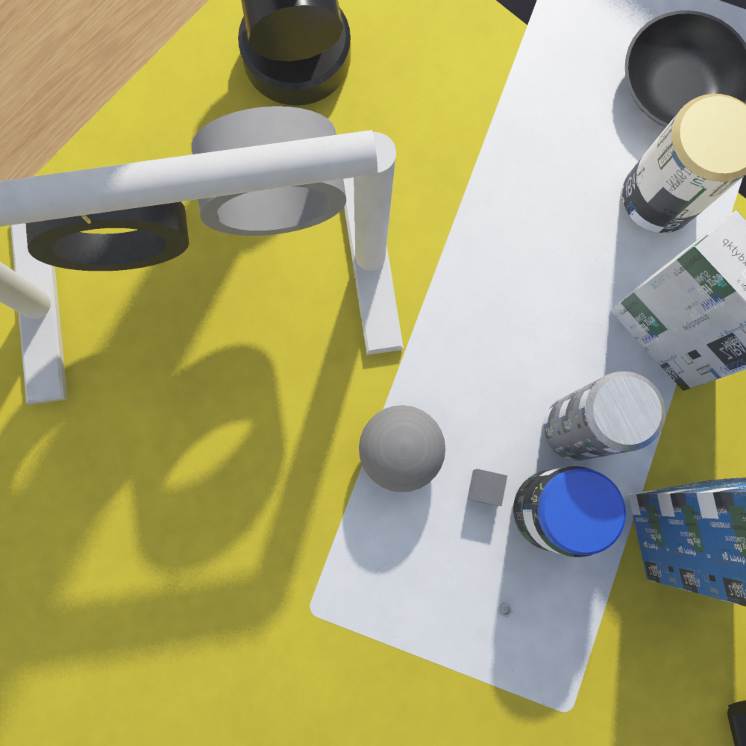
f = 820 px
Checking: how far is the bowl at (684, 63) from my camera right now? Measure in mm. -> The depth is 713 mm.
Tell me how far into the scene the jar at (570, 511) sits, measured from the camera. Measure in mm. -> It's roughly 559 mm from the lens.
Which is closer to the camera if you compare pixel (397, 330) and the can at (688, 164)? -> the can at (688, 164)
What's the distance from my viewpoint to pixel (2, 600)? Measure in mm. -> Somewhere near 638 mm.
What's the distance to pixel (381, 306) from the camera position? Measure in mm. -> 667 mm or so.
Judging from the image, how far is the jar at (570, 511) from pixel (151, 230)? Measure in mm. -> 340 mm
